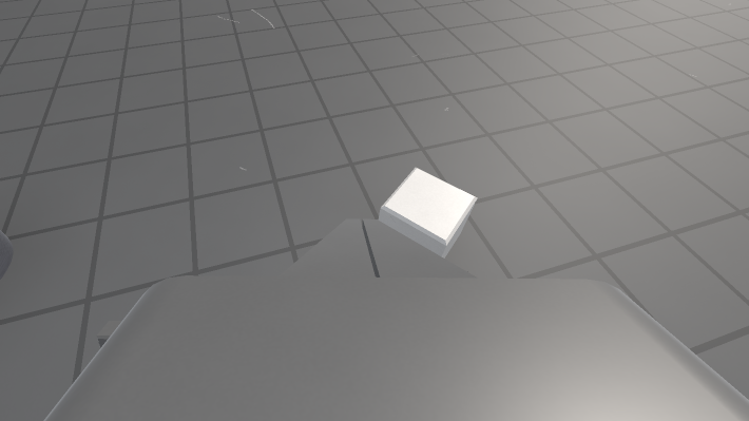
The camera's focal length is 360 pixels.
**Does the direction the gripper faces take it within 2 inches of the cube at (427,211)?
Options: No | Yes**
Yes

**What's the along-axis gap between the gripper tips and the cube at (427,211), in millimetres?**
8 millimetres

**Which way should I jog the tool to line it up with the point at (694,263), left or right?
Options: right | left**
right

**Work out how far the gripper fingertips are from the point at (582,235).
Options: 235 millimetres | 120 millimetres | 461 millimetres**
120 millimetres

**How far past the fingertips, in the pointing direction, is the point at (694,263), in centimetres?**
1.8 centimetres

